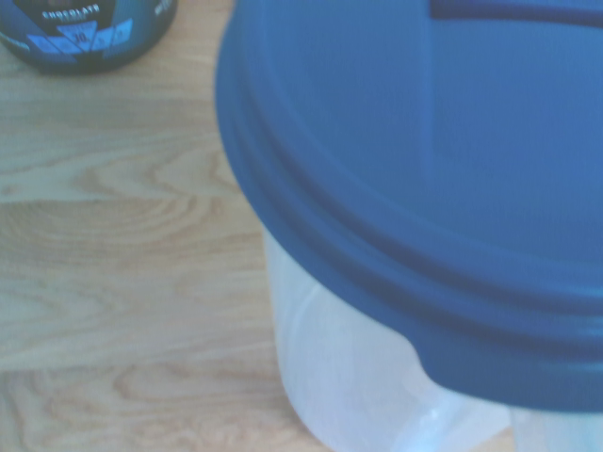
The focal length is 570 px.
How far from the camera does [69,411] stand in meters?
0.263

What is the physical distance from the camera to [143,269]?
0.303 metres

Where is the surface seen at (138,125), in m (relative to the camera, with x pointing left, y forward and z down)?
(0.100, 0.351, -0.058)

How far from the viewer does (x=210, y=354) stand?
0.280 meters

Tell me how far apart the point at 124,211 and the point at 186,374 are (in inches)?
3.97

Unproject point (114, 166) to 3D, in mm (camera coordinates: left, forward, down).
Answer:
(110, 335, -32)

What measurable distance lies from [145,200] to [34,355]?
9.9 cm

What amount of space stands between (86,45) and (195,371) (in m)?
0.206

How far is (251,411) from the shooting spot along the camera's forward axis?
0.267m

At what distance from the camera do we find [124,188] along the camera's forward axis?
1.074ft

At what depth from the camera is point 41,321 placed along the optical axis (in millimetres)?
285

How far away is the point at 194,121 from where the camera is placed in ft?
1.162

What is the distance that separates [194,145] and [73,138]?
7.2cm

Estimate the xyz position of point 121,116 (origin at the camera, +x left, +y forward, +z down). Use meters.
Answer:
(0.112, 0.354, -0.064)

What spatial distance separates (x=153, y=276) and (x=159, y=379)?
0.055 m

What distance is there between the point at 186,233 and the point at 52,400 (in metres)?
0.104

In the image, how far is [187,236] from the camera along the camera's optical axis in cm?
31.3

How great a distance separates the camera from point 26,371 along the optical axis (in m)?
0.272
